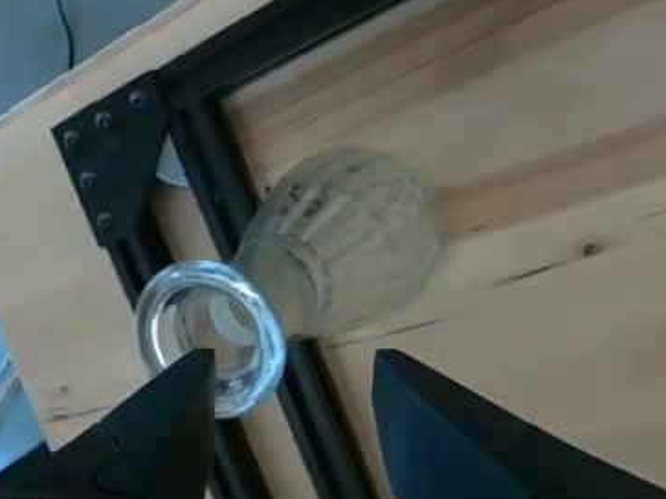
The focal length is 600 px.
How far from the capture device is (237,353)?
0.400ft

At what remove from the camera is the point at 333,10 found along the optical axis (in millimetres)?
230

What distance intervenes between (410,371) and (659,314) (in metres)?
0.174

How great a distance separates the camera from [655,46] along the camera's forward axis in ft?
0.716

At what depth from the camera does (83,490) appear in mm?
54

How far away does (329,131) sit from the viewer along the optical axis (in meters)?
0.252

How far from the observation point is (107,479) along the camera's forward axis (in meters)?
0.056

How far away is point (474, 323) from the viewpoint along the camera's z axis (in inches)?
9.94

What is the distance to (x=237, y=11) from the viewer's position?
24.2 centimetres

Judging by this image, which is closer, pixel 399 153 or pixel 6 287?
pixel 399 153

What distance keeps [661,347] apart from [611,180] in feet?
0.213

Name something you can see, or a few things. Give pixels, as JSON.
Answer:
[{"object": "clear vase", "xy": [345, 241]}]

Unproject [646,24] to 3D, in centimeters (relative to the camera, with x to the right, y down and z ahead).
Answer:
(10.4, -7.5, 21.8)

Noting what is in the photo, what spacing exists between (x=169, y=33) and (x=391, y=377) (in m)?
0.211

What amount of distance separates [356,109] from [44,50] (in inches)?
49.65

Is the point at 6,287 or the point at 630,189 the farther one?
the point at 6,287

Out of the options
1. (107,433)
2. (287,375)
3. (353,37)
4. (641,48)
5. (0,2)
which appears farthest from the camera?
(0,2)

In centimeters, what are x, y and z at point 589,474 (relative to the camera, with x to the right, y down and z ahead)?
(2.7, 2.4, 6.6)
